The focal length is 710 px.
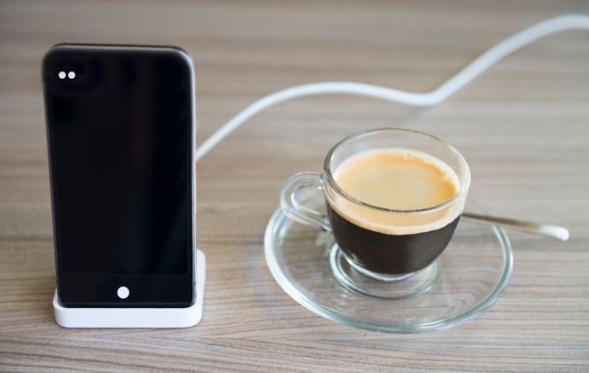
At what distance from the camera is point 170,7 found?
901 mm

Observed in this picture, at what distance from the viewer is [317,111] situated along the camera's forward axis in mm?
718

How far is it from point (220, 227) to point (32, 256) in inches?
5.5

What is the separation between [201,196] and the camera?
59cm

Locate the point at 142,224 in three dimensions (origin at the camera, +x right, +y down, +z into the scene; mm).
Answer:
(-93, 23, 435)

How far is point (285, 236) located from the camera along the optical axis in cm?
55

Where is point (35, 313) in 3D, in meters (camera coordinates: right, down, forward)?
(-0.17, 0.08, 0.46)

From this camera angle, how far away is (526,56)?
829mm

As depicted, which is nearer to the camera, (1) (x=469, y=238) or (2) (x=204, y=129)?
(1) (x=469, y=238)

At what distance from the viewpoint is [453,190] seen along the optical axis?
501 millimetres

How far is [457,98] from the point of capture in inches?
29.7

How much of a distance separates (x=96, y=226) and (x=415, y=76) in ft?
1.50

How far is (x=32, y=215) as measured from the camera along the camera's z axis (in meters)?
0.55

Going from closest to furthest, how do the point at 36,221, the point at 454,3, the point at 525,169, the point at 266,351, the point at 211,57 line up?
the point at 266,351 → the point at 36,221 → the point at 525,169 → the point at 211,57 → the point at 454,3

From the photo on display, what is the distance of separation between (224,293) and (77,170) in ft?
0.44

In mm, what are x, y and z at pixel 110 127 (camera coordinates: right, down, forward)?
(-106, -34, 410)

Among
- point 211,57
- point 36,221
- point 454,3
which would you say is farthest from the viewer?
point 454,3

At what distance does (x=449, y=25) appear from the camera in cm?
90

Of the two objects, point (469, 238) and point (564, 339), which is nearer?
point (564, 339)

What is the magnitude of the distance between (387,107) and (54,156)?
398 millimetres

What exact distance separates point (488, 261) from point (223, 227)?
20cm

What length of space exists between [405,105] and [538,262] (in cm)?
26

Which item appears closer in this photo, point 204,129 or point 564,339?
point 564,339
